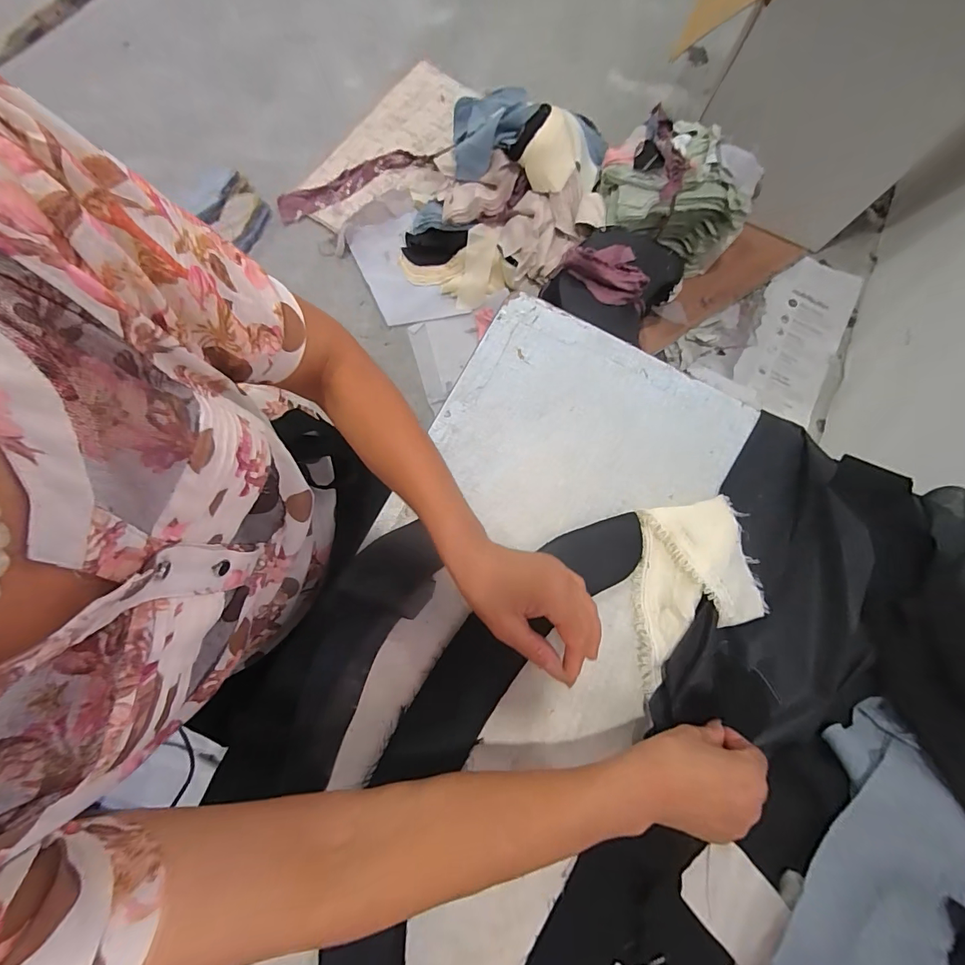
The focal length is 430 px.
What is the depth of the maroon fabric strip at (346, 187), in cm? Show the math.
Edge pixels: (281, 217), (433, 155)
Physical span ≈ 36.8 cm
Span in pixels = √((433 − 281)² + (217 − 155)²) = 164 px
Depth = focal length × physical span / span in pixels = 430 × 36.8 / 164 = 96.5 cm
